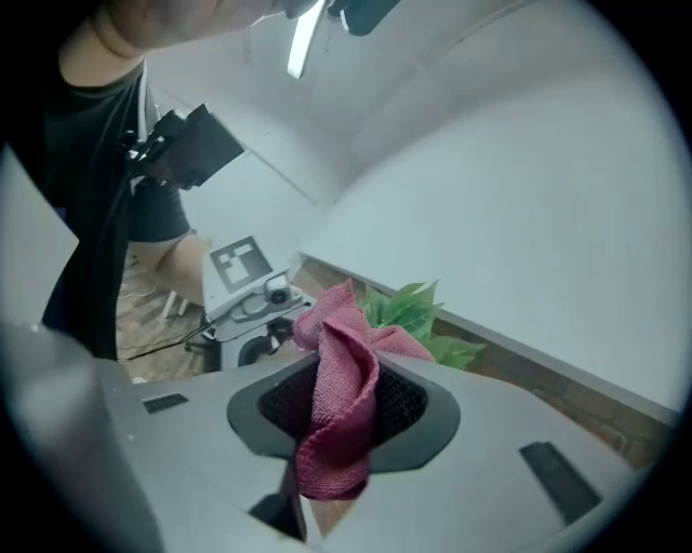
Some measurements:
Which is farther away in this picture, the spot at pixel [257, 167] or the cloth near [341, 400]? Of the two, the spot at pixel [257, 167] and the cloth near [341, 400], the farther is the spot at pixel [257, 167].
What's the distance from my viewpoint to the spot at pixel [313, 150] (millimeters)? Seen from the camera, the spot at pixel [313, 150] lies at a depth of 2166 millimeters.
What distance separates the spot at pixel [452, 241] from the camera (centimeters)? Looking through the camera, the spot at pixel [452, 241] is about 35 centimeters away.
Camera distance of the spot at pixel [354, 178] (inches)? The estimated depth of the spot at pixel [354, 178] from the camera is 96 inches.
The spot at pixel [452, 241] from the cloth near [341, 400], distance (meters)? From the spot at pixel [452, 241] to the cloth near [341, 400] it is 0.41 meters.
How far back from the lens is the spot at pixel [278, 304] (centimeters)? The depth of the spot at pixel [278, 304] is 16 centimeters.
